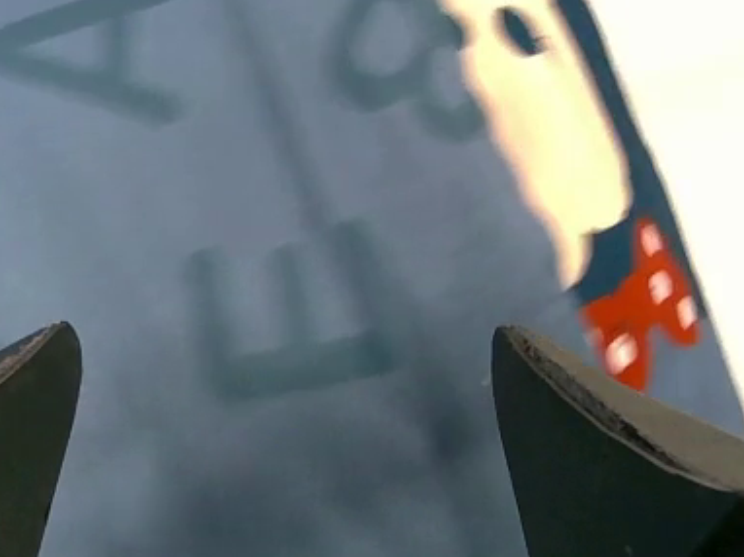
(1) how far is the fabric at pixel column 182, row 164 away from the gripper tips
[millimetres]
Solution: approx 90 mm
